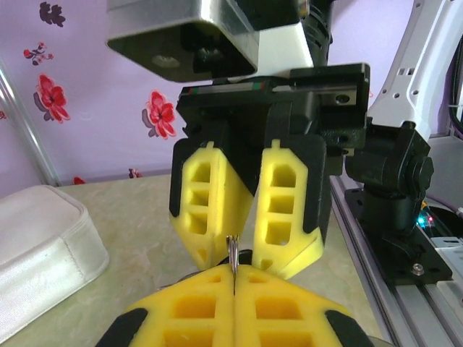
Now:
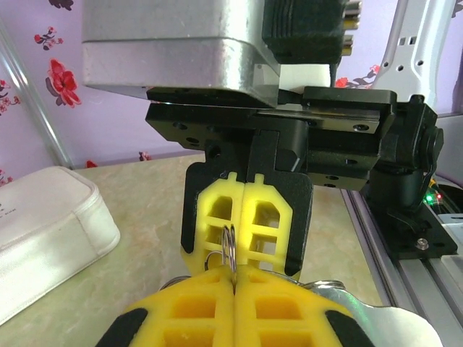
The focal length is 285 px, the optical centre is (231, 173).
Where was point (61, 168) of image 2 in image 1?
[48, 187]
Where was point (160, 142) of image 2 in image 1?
[152, 158]
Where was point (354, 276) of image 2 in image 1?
[352, 303]
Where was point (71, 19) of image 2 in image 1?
[62, 35]
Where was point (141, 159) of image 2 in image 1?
[131, 176]
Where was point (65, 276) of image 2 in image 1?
[49, 304]
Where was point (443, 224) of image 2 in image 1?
[436, 248]
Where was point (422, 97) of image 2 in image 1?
[414, 124]
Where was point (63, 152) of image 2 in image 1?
[49, 169]
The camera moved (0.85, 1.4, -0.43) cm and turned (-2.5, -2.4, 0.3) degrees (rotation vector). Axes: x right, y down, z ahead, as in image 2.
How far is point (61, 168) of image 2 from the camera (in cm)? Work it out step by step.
In image 1: (48, 187)
Lens distortion: small
With the camera's turn undone = (48, 187) rotated by (2.5, 2.4, -0.3) degrees = (65, 175)
Parallax in y = 175 - 168 = 7 px, too small to triangulate
Depth by eye: about 52.3 cm
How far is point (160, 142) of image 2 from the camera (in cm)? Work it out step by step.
In image 1: (152, 158)
Lens distortion: small
With the camera's turn undone = (152, 158) rotated by (2.5, 2.4, -0.3) degrees = (164, 146)
Parallax in x = 164 - 160 = 4 px, too small to triangulate
Depth by eye: about 76.6 cm
